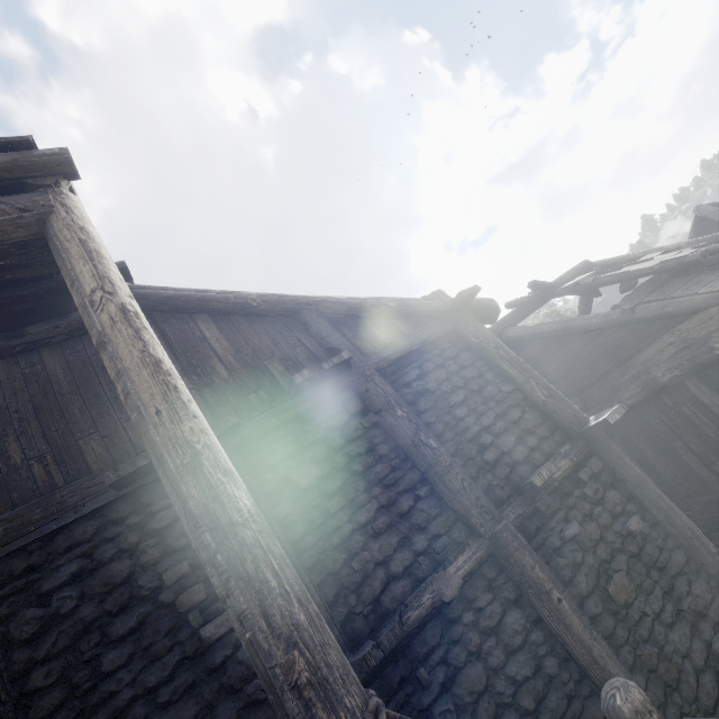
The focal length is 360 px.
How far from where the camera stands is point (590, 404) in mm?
8977

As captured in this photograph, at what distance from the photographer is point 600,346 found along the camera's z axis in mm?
8234

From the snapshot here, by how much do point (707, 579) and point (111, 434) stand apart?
26.8 feet

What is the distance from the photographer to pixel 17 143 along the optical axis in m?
3.40

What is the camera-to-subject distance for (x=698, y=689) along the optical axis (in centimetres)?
419

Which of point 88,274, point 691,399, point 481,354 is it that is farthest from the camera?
point 691,399

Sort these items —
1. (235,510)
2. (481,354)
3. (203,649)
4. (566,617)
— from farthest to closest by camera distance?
(481,354) → (566,617) → (203,649) → (235,510)

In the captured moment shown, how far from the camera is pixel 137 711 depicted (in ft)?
10.6

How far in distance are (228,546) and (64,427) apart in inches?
143

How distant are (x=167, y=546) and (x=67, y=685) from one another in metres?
1.24

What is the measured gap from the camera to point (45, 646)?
3.34m

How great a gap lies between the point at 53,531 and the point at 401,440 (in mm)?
4112

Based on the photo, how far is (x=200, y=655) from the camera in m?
3.52

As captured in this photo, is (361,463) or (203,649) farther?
(361,463)

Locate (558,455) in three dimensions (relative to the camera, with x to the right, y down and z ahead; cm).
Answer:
(301, 145, 542)

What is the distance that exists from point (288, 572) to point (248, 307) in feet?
14.6

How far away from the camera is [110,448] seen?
4383 millimetres

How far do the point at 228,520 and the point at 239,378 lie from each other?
3258mm

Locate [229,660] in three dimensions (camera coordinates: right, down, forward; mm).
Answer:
(-1281, 2967, 3549)

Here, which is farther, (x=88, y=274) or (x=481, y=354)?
(x=481, y=354)

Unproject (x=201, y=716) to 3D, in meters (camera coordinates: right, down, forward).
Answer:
(-1.45, 3.27, 3.30)

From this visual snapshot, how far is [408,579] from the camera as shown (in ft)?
13.8

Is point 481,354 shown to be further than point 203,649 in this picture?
Yes
